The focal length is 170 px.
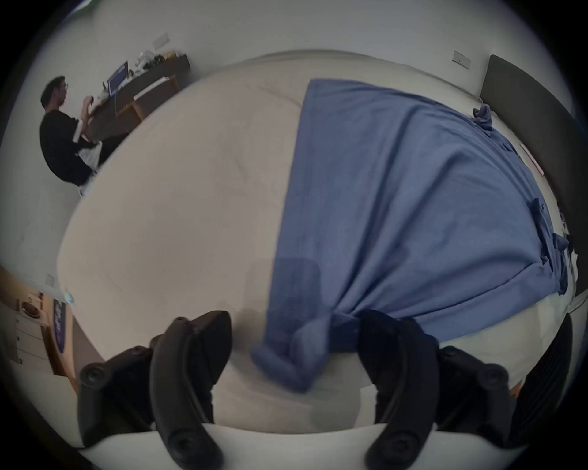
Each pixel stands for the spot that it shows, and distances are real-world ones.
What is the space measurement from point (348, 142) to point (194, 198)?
0.687 ft

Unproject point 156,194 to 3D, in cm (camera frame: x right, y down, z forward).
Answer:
(-18.1, -5.4, 17.7)

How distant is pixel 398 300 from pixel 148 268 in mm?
256

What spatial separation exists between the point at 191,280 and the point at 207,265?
0.065ft

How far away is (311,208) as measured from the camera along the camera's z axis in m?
0.18

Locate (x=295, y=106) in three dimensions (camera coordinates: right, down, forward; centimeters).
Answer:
(0.2, -21.3, 23.6)

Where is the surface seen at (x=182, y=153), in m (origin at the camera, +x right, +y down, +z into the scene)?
(-0.170, -0.127, 0.211)

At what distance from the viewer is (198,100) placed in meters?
0.36

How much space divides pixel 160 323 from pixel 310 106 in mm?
368

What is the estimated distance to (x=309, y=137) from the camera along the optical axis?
0.695 ft

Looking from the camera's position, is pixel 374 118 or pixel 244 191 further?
pixel 374 118

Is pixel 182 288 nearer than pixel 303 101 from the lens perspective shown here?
Yes

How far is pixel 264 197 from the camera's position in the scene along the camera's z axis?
0.500 feet

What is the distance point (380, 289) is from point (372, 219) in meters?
0.07

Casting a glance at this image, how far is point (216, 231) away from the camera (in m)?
0.14

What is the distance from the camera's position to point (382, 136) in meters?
0.21

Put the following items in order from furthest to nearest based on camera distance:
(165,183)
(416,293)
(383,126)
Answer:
(383,126) → (165,183) → (416,293)

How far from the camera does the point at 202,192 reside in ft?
0.54

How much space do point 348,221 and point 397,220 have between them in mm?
54

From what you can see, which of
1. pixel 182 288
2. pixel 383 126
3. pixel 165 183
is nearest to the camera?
pixel 182 288

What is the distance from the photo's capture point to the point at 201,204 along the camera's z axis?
15.7 centimetres

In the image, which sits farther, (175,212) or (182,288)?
(175,212)

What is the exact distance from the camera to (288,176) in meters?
0.17
